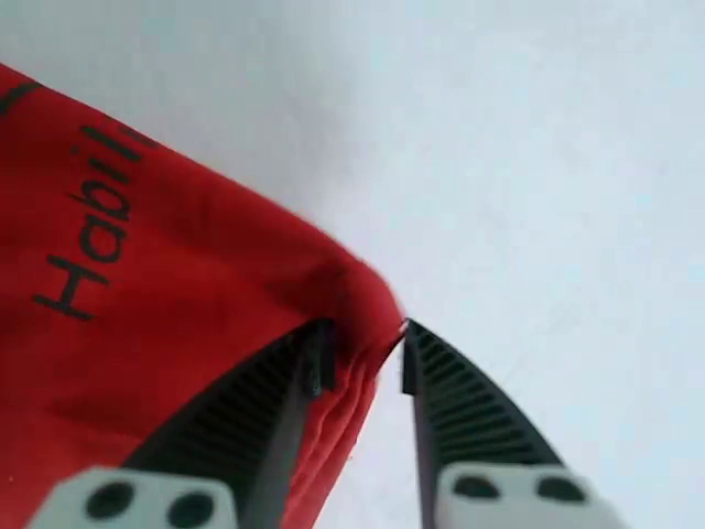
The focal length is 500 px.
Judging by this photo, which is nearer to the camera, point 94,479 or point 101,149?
point 94,479

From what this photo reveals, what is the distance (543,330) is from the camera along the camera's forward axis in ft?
0.645

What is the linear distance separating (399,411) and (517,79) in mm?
129

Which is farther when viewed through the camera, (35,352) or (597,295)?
(597,295)

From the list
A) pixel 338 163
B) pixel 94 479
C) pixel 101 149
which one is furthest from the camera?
pixel 338 163

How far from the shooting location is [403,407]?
0.193 metres

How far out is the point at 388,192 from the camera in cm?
17.5

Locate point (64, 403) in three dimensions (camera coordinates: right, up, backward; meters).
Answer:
(-0.089, -0.041, -0.148)

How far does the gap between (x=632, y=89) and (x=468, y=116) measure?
63 millimetres

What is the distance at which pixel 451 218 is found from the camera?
181 millimetres

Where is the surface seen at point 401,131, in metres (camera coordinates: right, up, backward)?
(0.013, 0.046, -0.171)

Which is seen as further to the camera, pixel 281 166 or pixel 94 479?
pixel 281 166

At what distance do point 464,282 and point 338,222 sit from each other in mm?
53

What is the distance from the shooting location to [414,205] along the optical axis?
17.7 cm

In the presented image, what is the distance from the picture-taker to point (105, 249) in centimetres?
14.5

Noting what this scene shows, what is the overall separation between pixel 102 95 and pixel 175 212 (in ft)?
0.148

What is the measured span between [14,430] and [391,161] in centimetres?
14.2

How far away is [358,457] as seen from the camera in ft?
0.638

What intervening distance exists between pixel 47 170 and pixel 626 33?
0.636 ft

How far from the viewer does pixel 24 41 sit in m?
0.148

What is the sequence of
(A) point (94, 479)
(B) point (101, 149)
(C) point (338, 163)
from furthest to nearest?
(C) point (338, 163)
(B) point (101, 149)
(A) point (94, 479)

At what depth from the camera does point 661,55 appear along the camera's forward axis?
0.182 m

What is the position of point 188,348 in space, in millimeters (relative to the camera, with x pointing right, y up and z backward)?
(-54, -26, -154)
